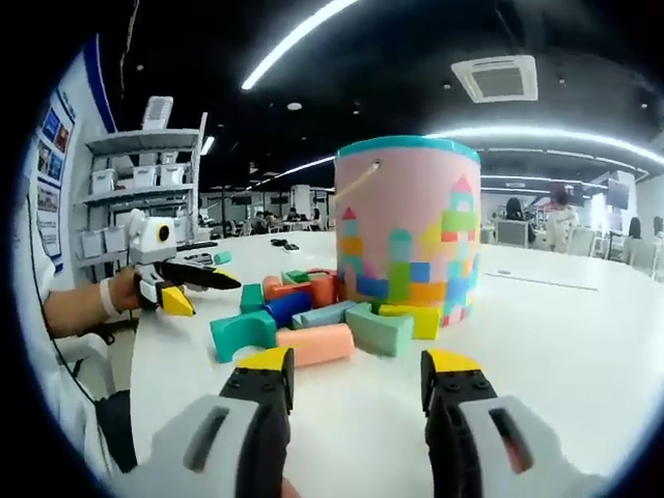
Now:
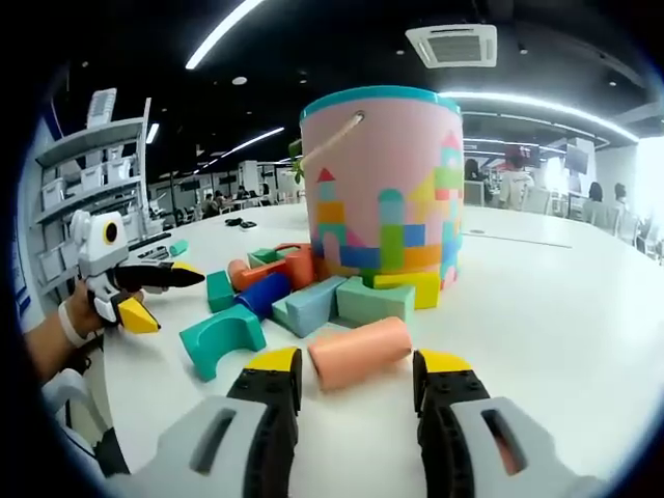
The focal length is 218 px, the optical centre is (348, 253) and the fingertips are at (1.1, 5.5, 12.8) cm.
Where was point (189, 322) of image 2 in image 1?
[220, 315]
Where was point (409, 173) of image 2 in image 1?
[418, 216]
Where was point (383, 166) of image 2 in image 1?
[395, 209]
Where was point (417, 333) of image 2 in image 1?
[411, 358]
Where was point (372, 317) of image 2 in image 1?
[371, 339]
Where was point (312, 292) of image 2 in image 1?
[325, 310]
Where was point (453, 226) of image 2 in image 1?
[462, 266]
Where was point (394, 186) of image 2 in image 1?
[404, 227]
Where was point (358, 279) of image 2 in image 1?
[367, 305]
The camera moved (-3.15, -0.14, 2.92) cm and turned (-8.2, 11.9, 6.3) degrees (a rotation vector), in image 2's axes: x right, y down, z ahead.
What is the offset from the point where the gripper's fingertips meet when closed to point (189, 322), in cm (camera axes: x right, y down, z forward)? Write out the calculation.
Match in image 1: (220, 315)
Lens distortion: too large to triangulate
Depth ≈ 17.5 cm
Right of the camera ≈ -16.6 cm
Down from the camera ≈ 7.2 cm
Offset = (right, down, depth) − fingertips = (-16.6, 7.2, 17.5) − (1.1, 5.5, 12.8) = (-17.7, 1.7, 4.7) cm
If I closed now, would that point be between the fingertips? no
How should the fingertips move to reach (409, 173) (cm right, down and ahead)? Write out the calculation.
Match in image 1: (418, 216)
Lens distortion: small
Without the rotation = (418, 216) rotated by (8.2, -11.9, -6.3) degrees = (366, 180)
Disparity in x = 366 − 409 = -43 px
Pixels from centre = 366 − 348 = 18 px
Depth = (focal length × move right − pixels from centre × move ahead) / disparity = (218 × (-3.15) − 18 × 2.92) / (-43) = (-686.7 − 52.56) / (-43) = -739.26 / (-43) = 17.2 cm
Right of the camera ≈ 5.2 cm
Down from the camera ≈ -6.8 cm
Offset = (right, down, depth) − fingertips = (5.2, -6.8, 17.2) − (1.1, 5.5, 12.8) = (4.1, -12.3, 4.4) cm
If I closed now, would that point be between the fingertips? no
